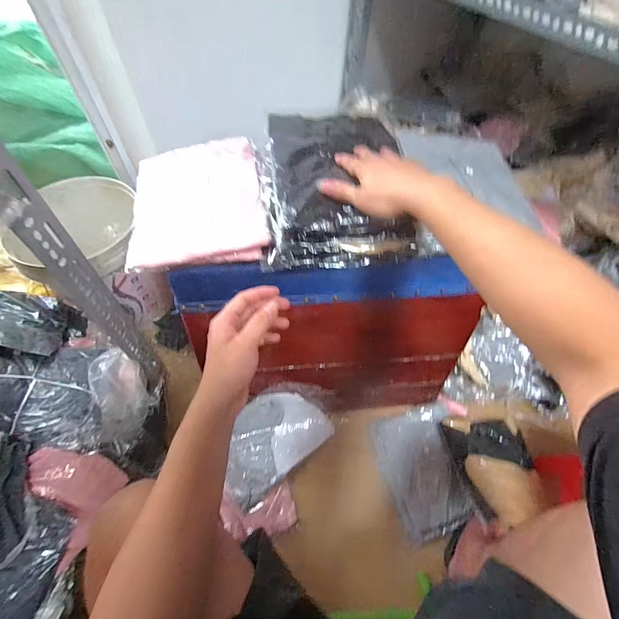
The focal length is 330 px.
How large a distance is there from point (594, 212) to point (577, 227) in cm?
4.5

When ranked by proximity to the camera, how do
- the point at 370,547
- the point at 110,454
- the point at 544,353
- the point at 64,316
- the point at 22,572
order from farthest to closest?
1. the point at 64,316
2. the point at 370,547
3. the point at 110,454
4. the point at 22,572
5. the point at 544,353

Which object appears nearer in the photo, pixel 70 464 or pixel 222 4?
pixel 70 464

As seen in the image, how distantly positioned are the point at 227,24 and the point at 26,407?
867mm

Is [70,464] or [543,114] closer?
[70,464]

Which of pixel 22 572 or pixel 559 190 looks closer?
pixel 22 572

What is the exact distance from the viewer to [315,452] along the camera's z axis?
83.3 cm

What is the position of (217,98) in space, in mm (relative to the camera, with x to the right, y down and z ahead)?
(-214, -488, 757)

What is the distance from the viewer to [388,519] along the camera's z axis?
759mm

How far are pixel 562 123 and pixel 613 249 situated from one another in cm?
39.5

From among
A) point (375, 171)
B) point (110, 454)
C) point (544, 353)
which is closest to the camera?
point (544, 353)

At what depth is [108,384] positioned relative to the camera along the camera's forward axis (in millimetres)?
691

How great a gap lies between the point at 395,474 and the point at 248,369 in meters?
0.647

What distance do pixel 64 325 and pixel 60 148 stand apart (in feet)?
1.799

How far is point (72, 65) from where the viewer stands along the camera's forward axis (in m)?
0.723

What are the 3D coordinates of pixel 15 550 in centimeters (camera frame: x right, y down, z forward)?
(-46.0, 37.7, 51.2)

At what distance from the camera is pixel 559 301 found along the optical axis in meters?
0.276

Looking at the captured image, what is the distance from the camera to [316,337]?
715 millimetres

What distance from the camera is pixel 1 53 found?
0.920 m

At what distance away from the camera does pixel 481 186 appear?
532 millimetres

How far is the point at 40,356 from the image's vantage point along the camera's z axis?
682mm

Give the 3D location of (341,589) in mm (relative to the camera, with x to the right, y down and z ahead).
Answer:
(68, 590, 689)

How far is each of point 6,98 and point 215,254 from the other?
1.071 m
